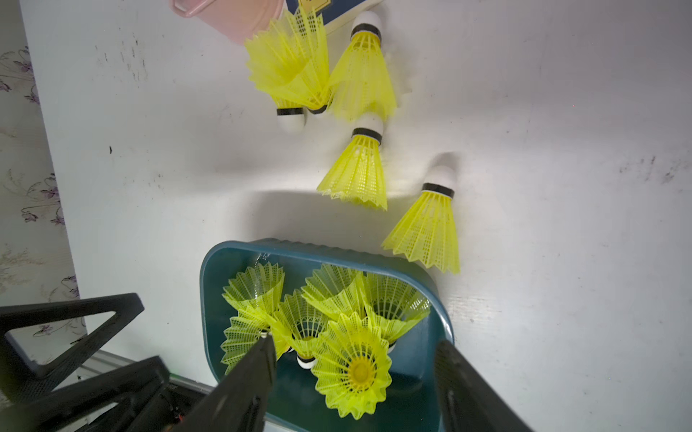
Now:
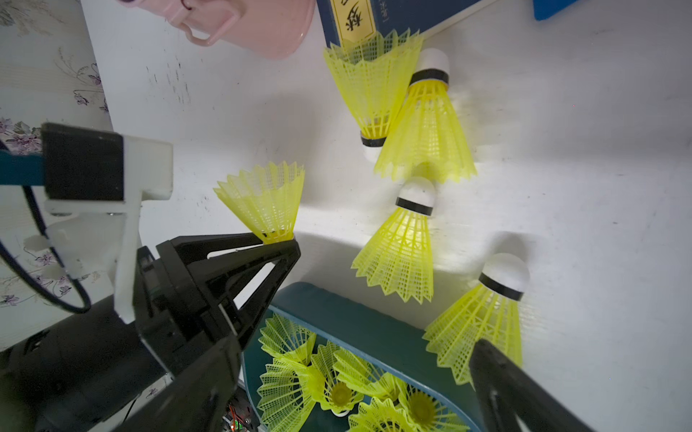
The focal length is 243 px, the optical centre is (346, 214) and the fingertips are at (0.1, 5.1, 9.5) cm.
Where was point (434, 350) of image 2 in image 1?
[400, 250]
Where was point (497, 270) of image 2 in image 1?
[434, 176]
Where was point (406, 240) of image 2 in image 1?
[362, 157]
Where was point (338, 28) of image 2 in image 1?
[299, 0]
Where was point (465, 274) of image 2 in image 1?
[412, 196]
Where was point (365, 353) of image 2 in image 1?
[332, 258]
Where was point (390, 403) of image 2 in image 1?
[357, 318]
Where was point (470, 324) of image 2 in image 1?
[425, 221]
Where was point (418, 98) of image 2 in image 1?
[359, 46]
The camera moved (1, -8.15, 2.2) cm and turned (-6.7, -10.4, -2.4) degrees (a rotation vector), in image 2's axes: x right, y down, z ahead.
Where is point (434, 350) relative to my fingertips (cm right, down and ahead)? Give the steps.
Same point in image 1: (400, 250)
Lens distortion: small
Corrected for the turn = (400, 250) rotated by (6.7, 10.4, 2.4) degrees = (447, 226)
Disparity in y = 226 - 350 = -124 px
Pixels from centre = 226 - 214 = 12 px
Depth = (focal length * move down - pixels from centre * move ahead) / disparity = (243 * (-8.15) - 12 * 2.2) / (-124) = (-1980.45 - 26.4) / (-124) = -2006.85 / (-124) = 16.2 cm
Right of the camera ~ 5.8 cm
Down from the camera ~ 8.4 cm
Offset = (right, down, depth) - fingertips = (5.8, 8.4, 16.2) - (0.1, 5.1, 9.5) = (5.7, 3.3, 6.7) cm
Between the fingers? no
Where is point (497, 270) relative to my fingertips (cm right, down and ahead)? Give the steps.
Same point in image 1: (434, 176)
Lens distortion: small
Corrected for the turn = (434, 176) rotated by (6.7, 10.4, 2.4) degrees = (494, 146)
Disparity in y = 146 - 270 = -124 px
Pixels from centre = 146 - 214 = -68 px
Depth = (focal length * move down - pixels from centre * move ahead) / disparity = (243 * (-8.15) - (-68) * 2.2) / (-124) = (-1980.45 - (-149.6)) / (-124) = -1830.85 / (-124) = 14.8 cm
Right of the camera ~ 9.2 cm
Down from the camera ~ 3.2 cm
Offset = (right, down, depth) - fingertips = (9.2, 3.2, 14.8) - (0.1, 5.1, 9.5) = (9.1, -1.9, 5.3) cm
Between the fingers? no
